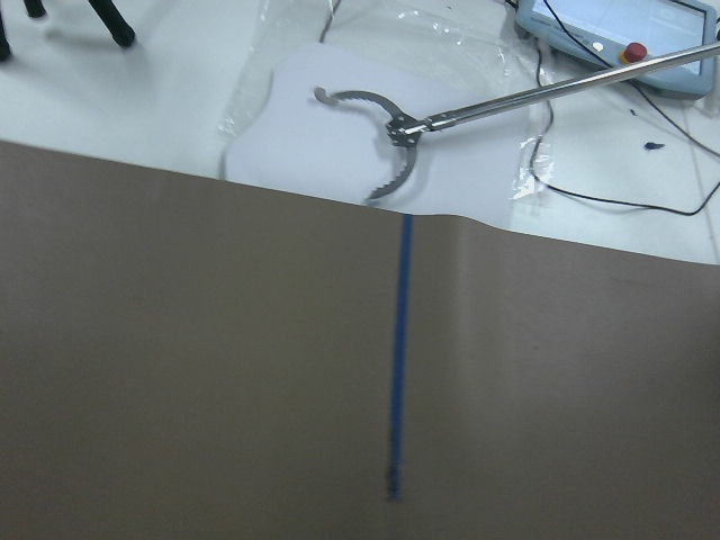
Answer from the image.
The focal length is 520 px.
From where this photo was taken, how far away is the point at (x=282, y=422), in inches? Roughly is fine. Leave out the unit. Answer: 14
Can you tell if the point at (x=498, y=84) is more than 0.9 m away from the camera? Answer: no
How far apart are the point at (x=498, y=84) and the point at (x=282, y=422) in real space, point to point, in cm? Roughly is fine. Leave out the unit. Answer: 48
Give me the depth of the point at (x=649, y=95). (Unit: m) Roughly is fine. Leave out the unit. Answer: 0.66
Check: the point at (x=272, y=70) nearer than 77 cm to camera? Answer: yes
